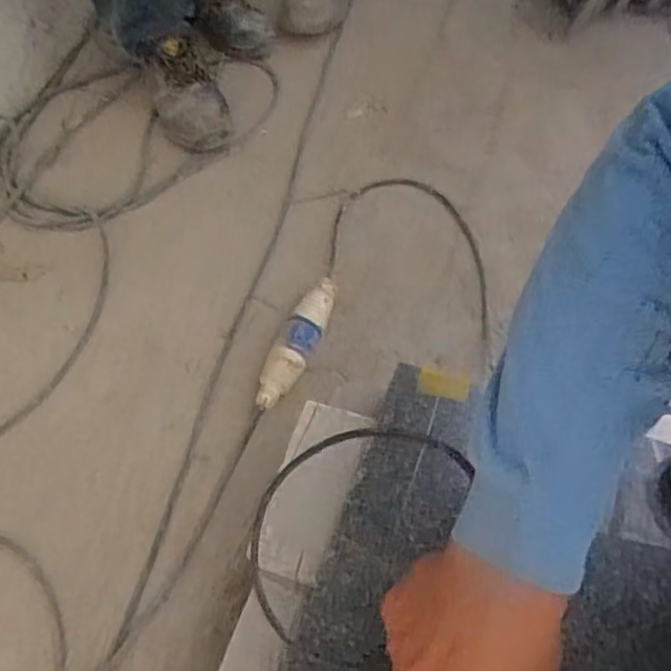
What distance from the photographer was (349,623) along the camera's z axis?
1.740 feet

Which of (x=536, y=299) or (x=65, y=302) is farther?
(x=65, y=302)

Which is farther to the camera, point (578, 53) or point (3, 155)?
point (578, 53)

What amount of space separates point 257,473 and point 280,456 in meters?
0.035

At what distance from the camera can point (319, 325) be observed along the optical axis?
33.73 inches

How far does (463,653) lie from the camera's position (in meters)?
0.334

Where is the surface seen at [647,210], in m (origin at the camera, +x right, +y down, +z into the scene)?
(0.135, -0.054, 0.294)

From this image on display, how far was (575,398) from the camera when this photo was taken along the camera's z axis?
0.315 meters

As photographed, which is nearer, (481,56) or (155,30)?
(155,30)

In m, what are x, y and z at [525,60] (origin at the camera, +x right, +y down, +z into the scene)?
(0.355, -0.515, 1.257)

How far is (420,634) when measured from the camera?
1.146ft

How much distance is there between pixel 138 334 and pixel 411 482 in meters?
0.476

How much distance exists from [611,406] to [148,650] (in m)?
0.578

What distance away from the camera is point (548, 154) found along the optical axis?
111.1 cm

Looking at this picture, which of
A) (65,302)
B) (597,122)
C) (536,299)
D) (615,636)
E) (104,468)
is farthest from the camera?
(597,122)

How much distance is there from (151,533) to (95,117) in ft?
2.498

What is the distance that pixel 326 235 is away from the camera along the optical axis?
1.000m

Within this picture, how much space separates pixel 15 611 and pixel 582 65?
131.8 centimetres

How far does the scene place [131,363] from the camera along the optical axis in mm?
875

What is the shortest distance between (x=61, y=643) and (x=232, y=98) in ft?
2.813

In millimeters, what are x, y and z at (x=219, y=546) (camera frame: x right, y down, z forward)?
(-135, 245, 748)

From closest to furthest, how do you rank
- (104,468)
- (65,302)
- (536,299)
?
(536,299)
(104,468)
(65,302)

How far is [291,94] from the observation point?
113.1 cm
